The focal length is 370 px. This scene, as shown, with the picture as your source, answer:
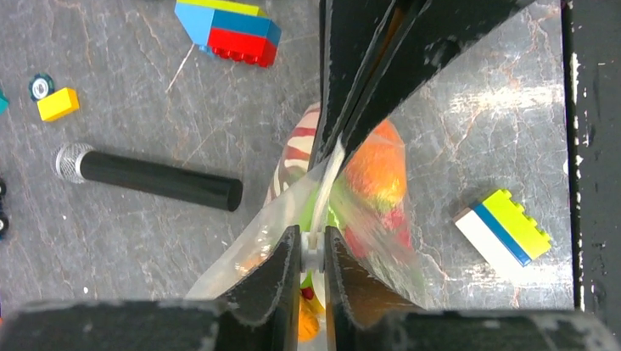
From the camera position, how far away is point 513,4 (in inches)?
3.14

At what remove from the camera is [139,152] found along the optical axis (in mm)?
444

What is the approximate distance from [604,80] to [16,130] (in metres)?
0.676

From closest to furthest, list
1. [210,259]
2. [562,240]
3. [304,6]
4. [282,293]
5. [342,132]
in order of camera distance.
[282,293]
[342,132]
[562,240]
[304,6]
[210,259]

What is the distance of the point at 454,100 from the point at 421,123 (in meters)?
0.037

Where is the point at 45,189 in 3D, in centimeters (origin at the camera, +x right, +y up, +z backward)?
(-34.9, -1.9, -48.5)

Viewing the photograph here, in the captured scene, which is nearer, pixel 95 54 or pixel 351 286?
pixel 351 286

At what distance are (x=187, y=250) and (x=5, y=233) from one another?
28.6 cm

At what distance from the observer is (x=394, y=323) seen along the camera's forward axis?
0.032 metres

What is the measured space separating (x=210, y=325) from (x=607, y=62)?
40.4 centimetres

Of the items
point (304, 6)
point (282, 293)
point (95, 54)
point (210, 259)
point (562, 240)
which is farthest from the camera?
point (95, 54)

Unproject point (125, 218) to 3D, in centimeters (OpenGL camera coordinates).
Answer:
(-22.7, -5.3, -45.1)

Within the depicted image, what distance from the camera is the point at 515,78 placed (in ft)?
1.096

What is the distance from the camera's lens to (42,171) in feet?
1.593

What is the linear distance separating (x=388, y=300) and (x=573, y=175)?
331 millimetres

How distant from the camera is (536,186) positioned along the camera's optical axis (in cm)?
32.9

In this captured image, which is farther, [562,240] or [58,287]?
[58,287]

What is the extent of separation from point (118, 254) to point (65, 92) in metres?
0.210

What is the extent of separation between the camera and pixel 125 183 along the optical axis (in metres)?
0.411

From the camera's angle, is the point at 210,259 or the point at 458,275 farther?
the point at 210,259

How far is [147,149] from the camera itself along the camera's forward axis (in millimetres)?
441

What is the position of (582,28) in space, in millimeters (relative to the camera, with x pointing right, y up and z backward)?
(239, 130, -319)

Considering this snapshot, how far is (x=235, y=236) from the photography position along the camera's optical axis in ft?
1.345
